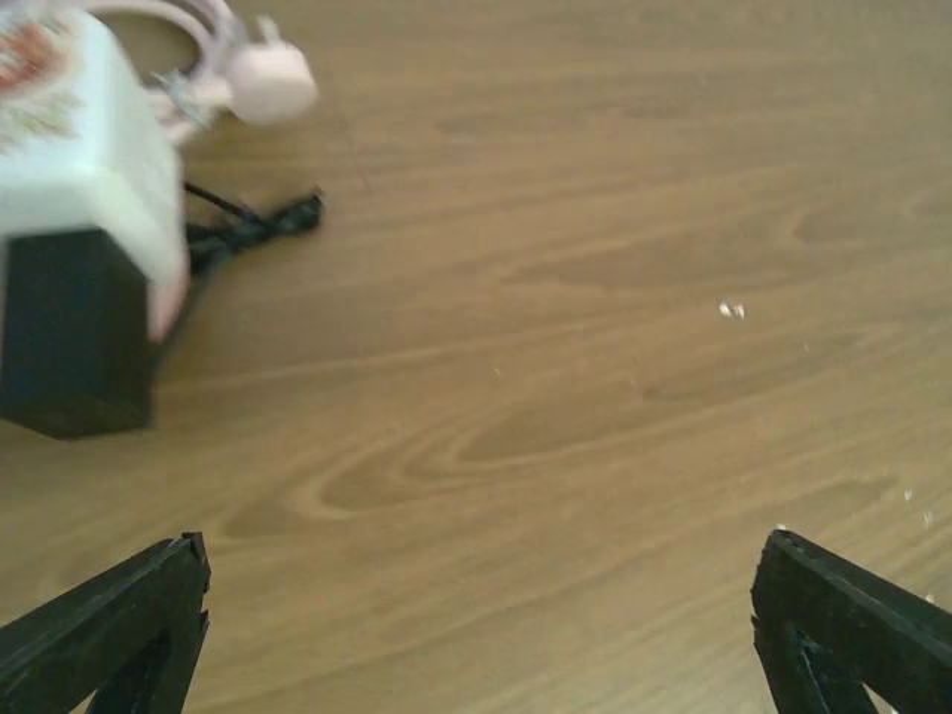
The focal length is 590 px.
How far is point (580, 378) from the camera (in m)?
0.28
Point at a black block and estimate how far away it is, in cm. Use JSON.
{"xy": [75, 348], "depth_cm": 14.2}
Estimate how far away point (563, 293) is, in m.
0.29
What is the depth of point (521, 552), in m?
0.24
